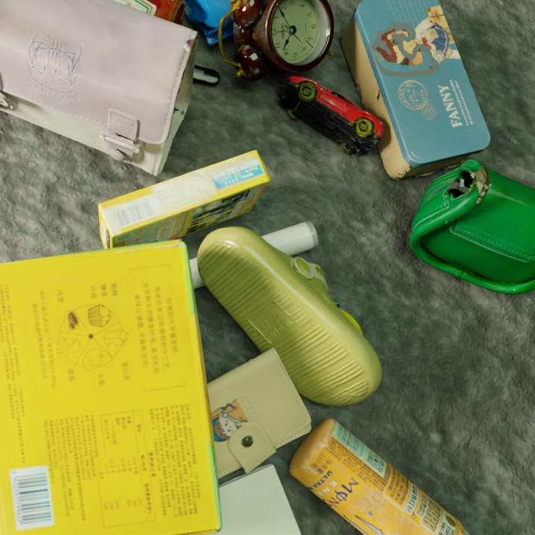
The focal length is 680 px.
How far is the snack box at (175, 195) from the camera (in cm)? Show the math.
Endpoints: (100, 234), (269, 176)
True span ≈ 15.2 cm
Span in pixels = √((269 − 100)² + (234 − 176)²) = 179 px
Depth = focal length × true span / span in pixels = 680 × 15.2 / 179 = 57.7 cm
